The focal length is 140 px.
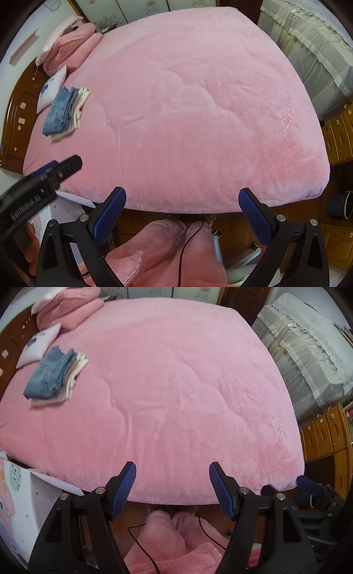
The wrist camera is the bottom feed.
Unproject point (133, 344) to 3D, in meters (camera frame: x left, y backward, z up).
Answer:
(0.235, -0.600, 0.465)

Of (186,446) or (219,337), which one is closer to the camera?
(186,446)

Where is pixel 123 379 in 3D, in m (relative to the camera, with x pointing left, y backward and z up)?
(0.227, -0.518, 0.218)

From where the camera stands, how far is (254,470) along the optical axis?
0.430m

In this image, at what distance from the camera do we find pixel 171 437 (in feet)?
1.473

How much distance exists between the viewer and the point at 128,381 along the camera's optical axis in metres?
0.516

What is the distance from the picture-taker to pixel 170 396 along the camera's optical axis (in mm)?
503

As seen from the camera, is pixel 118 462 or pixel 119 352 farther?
pixel 119 352

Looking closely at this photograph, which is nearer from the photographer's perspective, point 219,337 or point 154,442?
point 154,442

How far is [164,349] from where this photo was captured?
59.5 cm

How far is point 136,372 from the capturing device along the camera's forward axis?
21.01 inches

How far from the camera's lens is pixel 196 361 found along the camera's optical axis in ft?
1.890

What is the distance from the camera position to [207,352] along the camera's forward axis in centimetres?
61.0

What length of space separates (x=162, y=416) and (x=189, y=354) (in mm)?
361

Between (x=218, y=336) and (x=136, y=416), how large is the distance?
28.65 inches

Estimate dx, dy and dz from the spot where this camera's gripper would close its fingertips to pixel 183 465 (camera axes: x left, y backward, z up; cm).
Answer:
(-2.3, -29.3, -7.9)

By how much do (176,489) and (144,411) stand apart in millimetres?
292

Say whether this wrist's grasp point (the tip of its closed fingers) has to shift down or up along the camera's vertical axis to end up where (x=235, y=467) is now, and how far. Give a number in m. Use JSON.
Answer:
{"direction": "down", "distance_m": 0.097}

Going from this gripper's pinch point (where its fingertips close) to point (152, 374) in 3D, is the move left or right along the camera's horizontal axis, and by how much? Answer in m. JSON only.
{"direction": "left", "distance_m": 0.103}

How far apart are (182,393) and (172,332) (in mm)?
468

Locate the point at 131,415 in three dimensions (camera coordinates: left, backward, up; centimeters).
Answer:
(15.9, -46.7, 5.3)

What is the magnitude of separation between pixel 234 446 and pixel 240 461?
61mm

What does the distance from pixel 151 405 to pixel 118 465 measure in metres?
0.244

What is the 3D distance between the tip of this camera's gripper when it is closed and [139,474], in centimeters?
32.2

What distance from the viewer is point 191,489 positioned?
408mm
